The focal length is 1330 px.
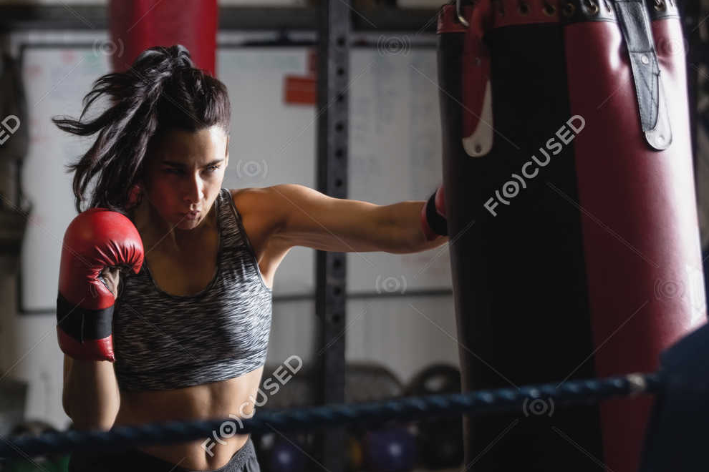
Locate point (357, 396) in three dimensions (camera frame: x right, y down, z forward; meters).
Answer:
(0.01, 0.79, 6.54)

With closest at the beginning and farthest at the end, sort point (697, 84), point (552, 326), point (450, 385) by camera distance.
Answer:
point (552, 326) → point (697, 84) → point (450, 385)

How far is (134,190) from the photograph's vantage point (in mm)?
2647

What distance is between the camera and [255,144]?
634 centimetres

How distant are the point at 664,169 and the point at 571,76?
224 millimetres

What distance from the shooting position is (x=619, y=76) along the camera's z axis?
7.28ft

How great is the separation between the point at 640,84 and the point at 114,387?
3.52 ft

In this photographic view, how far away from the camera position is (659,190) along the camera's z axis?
87.8 inches

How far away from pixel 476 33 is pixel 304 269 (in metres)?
4.33

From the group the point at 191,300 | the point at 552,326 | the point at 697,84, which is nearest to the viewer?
the point at 552,326

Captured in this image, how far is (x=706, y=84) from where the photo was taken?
576cm

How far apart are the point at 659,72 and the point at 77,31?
13.8ft

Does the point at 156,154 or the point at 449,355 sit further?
the point at 449,355

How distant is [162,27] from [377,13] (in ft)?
4.73

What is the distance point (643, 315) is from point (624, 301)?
41 mm

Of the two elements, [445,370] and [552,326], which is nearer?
[552,326]

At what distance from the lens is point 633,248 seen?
2.18 m

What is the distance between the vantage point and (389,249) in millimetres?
2648

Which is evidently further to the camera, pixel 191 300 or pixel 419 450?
pixel 419 450

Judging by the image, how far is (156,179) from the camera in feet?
8.40

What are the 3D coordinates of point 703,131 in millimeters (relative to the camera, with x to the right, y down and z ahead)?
(1506, -451, 5810)

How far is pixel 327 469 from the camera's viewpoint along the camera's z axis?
4583 millimetres

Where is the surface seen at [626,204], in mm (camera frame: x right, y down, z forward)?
(447, -51, 2199)
